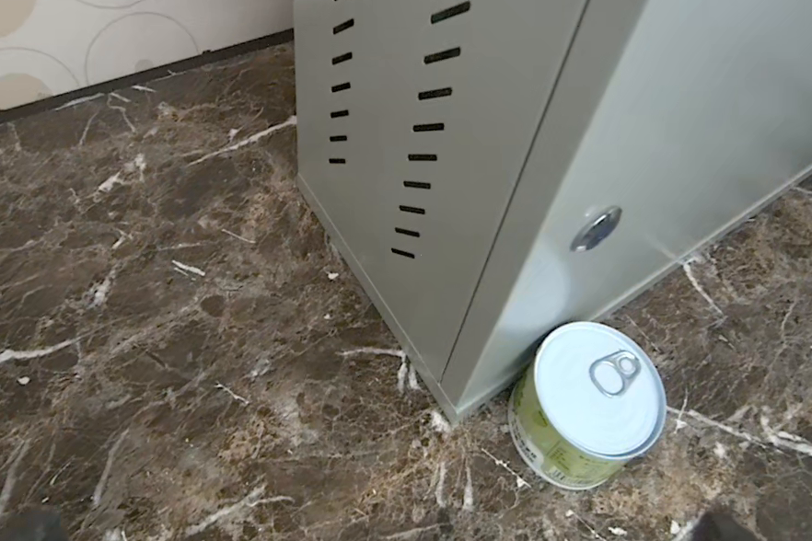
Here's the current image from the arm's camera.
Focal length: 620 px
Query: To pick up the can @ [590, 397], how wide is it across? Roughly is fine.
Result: 0.09 meters
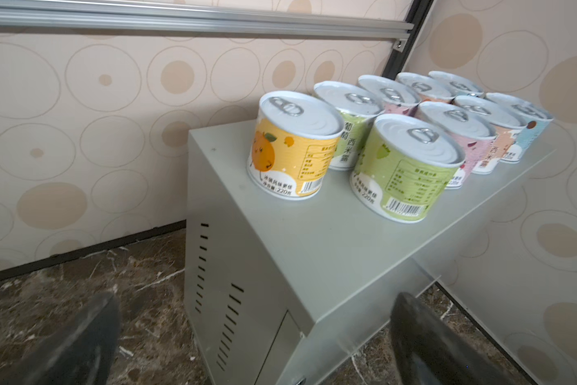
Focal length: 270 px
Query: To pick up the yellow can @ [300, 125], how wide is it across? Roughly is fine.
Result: 0.07 meters
